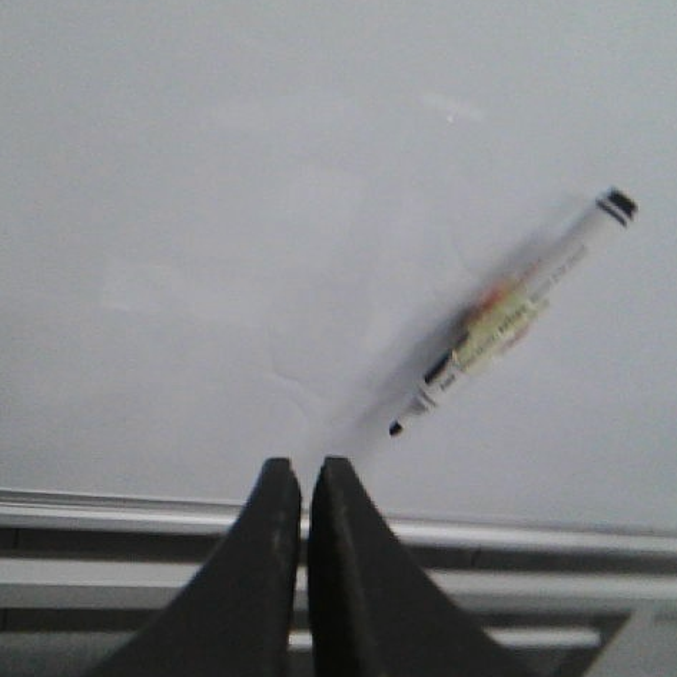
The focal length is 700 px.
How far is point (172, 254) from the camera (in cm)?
26.0
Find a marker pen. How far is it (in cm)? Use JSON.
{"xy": [501, 318], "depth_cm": 30.0}
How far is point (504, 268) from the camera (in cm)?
28.8
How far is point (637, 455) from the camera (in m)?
0.36
